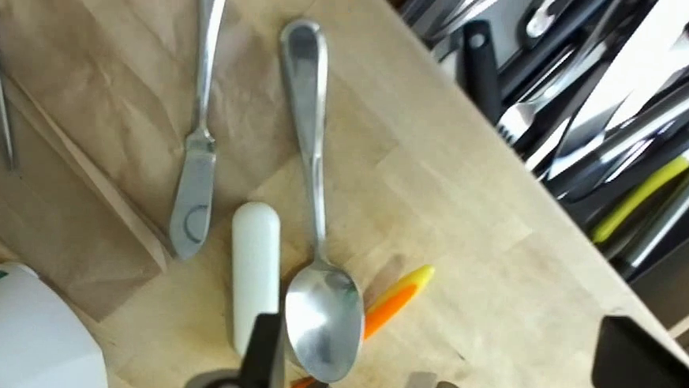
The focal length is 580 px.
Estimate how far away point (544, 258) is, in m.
0.386
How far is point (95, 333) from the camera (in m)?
0.405
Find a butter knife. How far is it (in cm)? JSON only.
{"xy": [191, 211], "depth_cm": 36.1}
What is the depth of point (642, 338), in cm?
13.9
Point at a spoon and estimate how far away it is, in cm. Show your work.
Position in the image: (324, 308)
Edges: (319, 25), (325, 382)
Span in pixels = √((325 − 319)² + (382 − 25)²) = 357 px
Physical span ≈ 23.0 cm
Distance = focal length × physical span / span in pixels = 580 × 23.0 / 357 = 37.4 cm
